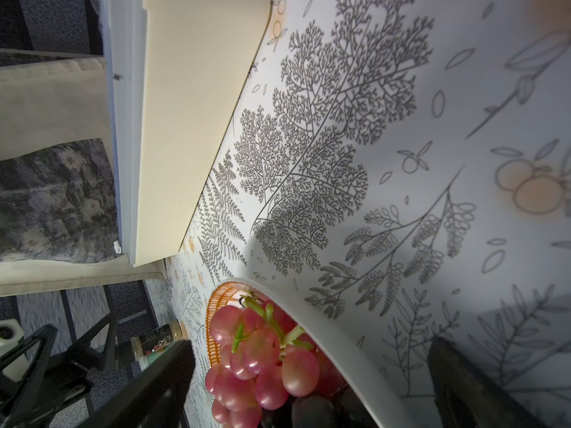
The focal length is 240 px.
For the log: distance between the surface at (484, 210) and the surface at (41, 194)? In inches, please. around 17.4 inches
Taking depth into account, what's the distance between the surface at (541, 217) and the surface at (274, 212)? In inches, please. around 5.1 inches
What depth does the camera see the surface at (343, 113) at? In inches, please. around 4.2 inches
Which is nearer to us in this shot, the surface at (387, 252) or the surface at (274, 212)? the surface at (387, 252)
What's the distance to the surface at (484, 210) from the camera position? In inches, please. around 2.8 inches
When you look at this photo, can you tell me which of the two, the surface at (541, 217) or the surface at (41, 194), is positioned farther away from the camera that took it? the surface at (41, 194)
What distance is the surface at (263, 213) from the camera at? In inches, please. around 6.8 inches
